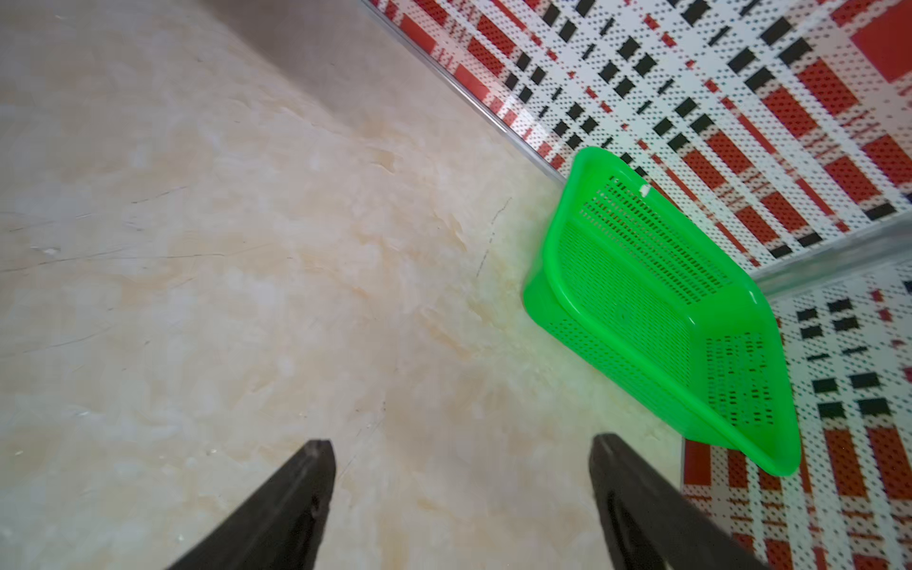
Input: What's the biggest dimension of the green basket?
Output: 0.369 m
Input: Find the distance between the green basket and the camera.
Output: 0.516 m
